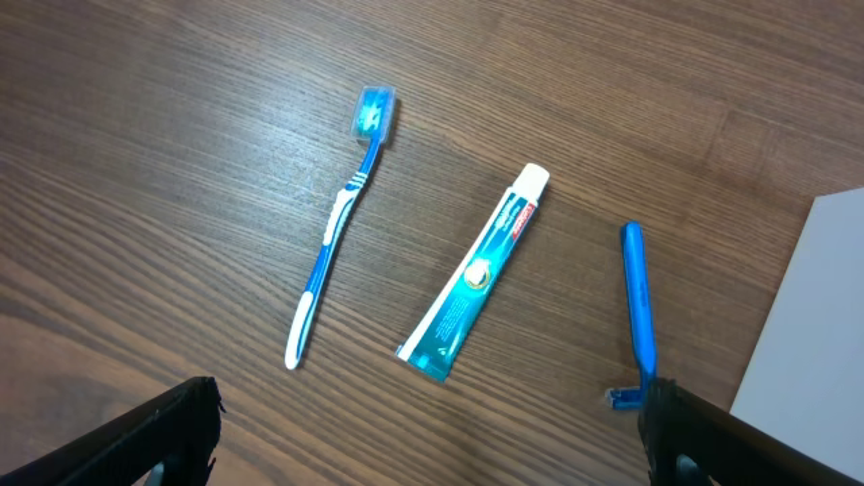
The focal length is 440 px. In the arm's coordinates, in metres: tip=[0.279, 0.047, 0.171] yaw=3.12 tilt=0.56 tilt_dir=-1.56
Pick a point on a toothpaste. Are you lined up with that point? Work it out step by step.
Toothpaste: pixel (429, 348)
Spot straight below the gripper: (436, 329)
Error right in the image ≈ -0.004 m
Error up in the image ≈ -0.013 m
Image right, in the arm's axes = (cos(yaw), sin(yaw)) = (cos(3.12), sin(3.12)) = (-1.000, 0.022)
Image up, in the arm's axes = (-sin(yaw), cos(yaw)) = (-0.022, -1.000)
Move = error right * image right + error up * image up = -0.004 * (-1.000, 0.022) + (-0.013) * (-0.022, -1.000) = (0.004, 0.013) m
Target = tip + move = (0.279, 0.047) + (0.004, 0.013) = (0.283, 0.060) m
Length of the move = sqrt(0.004^2 + 0.013^2) = 0.014 m
Lined up (within 0.02 m)? 0.014 < 0.02, so yes
